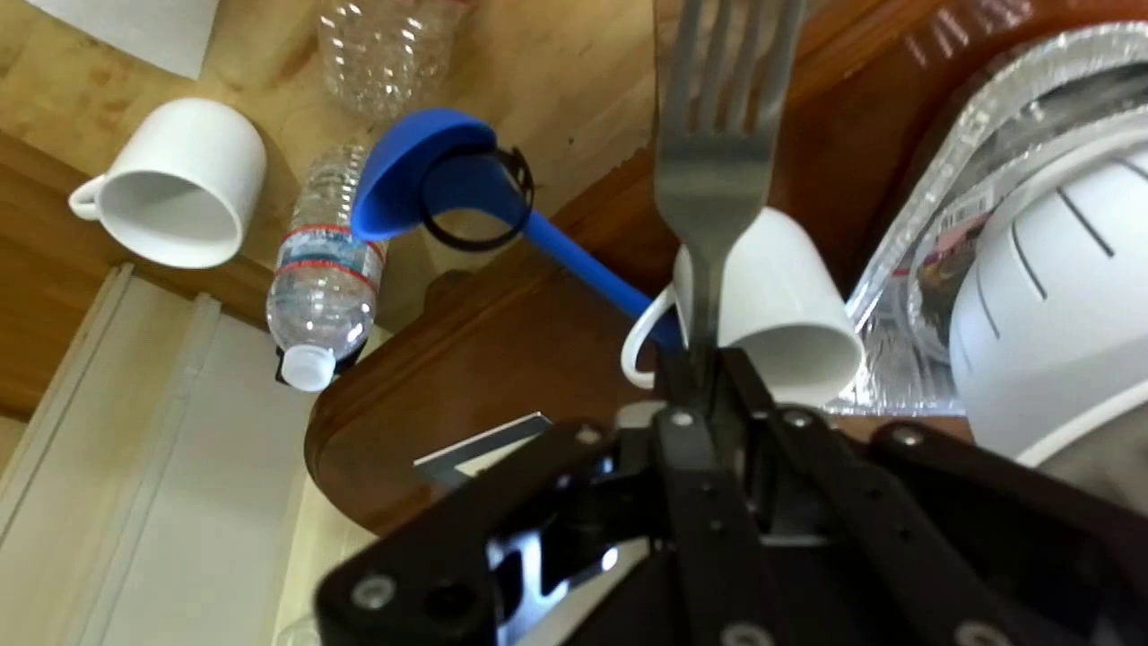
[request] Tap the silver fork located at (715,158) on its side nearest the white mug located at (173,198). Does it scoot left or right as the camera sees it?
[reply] right
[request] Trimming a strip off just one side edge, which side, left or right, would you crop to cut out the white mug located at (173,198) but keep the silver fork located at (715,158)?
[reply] left
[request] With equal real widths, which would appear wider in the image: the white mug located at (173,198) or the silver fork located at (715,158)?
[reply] the silver fork
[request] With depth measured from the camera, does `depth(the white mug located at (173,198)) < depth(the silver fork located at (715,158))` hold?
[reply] no
